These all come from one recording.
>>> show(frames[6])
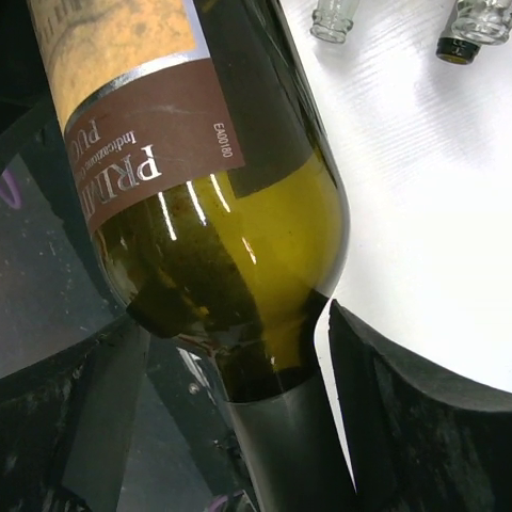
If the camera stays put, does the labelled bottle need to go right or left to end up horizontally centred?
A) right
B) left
B
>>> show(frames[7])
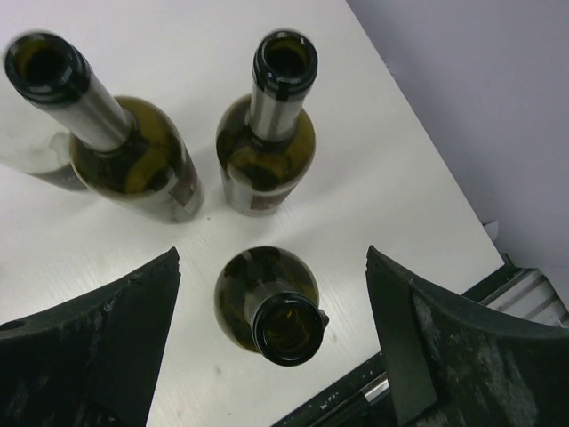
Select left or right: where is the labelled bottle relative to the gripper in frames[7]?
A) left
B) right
A
